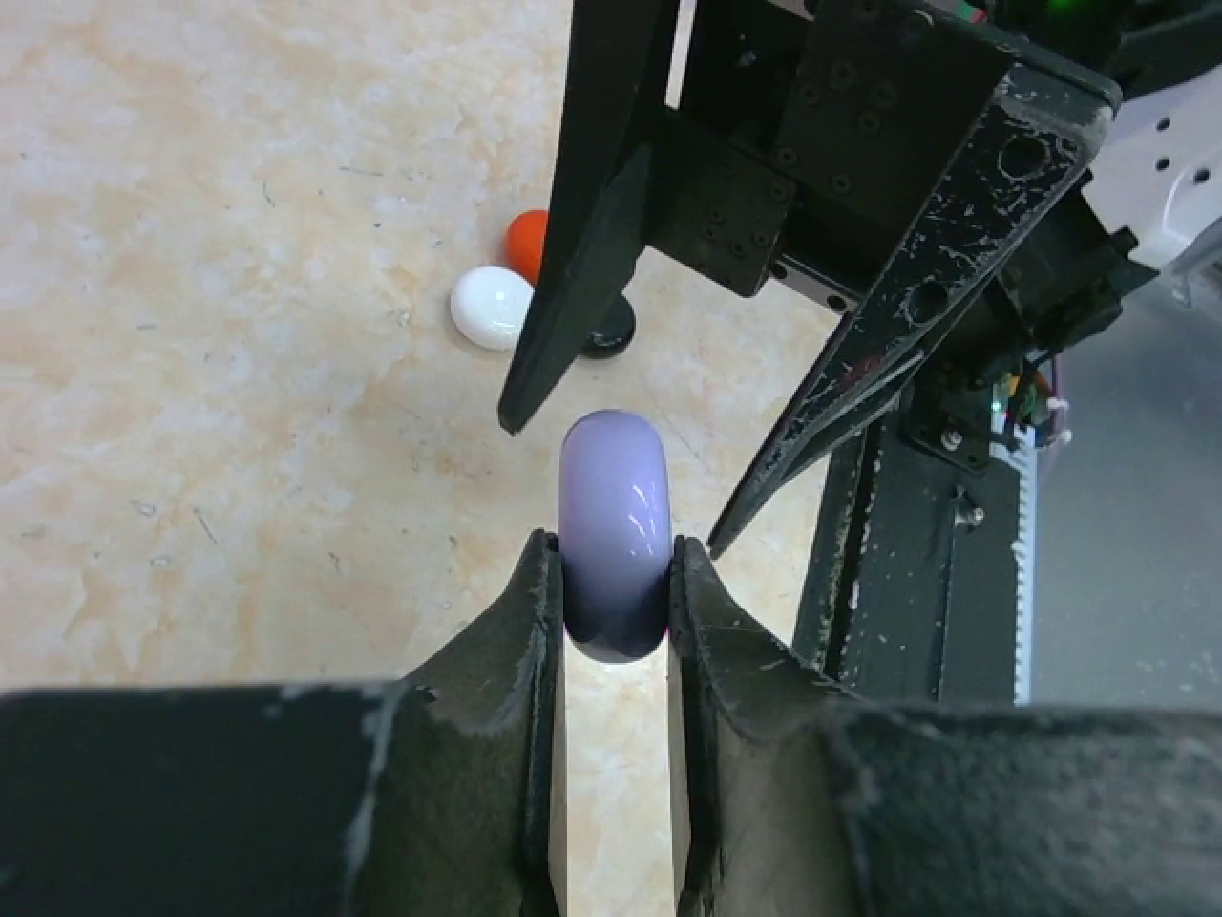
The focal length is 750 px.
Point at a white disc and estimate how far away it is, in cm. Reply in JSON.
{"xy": [489, 300], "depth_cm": 40.0}
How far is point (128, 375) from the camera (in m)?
0.34
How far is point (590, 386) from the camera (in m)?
0.43
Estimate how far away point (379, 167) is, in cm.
43.8
